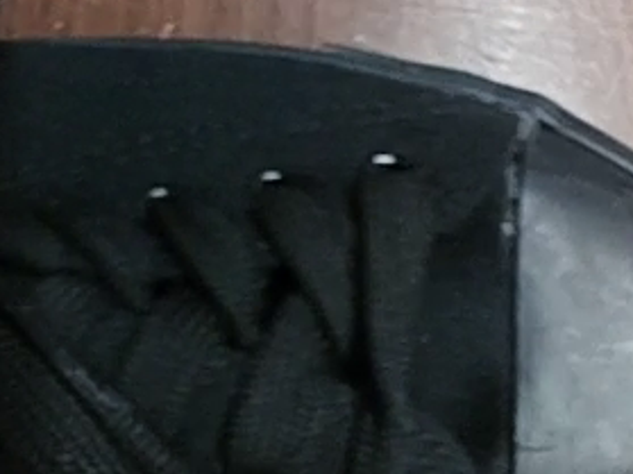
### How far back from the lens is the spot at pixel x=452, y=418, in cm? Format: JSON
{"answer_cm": 9.7}

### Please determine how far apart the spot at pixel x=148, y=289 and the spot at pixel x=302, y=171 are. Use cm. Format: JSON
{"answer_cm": 2.9}

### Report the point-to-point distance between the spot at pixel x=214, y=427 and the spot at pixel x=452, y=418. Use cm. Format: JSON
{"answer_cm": 3.1}

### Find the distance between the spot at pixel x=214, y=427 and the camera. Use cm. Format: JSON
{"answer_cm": 9.1}

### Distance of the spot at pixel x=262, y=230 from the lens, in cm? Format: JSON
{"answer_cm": 10.3}

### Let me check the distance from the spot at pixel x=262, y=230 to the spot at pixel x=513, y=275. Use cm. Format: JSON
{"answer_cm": 3.5}

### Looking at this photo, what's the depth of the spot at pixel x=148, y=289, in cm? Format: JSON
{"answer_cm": 9.4}

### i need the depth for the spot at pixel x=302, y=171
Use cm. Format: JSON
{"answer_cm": 10.9}

